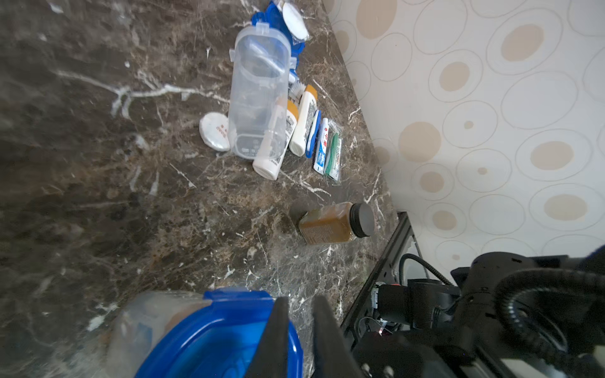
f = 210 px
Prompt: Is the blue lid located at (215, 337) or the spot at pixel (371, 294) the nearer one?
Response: The nearer one is the blue lid located at (215, 337).

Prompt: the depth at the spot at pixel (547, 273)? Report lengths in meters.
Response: Roughly 0.118 meters from the viewpoint.

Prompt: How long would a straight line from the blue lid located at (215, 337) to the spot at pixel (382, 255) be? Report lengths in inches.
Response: It comes to 19.2 inches.

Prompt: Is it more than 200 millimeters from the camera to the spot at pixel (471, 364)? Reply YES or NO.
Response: NO

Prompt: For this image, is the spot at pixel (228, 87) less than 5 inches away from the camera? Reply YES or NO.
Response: NO

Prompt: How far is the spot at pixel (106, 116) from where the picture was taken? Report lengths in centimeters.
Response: Roughly 19.6 centimeters from the viewpoint.

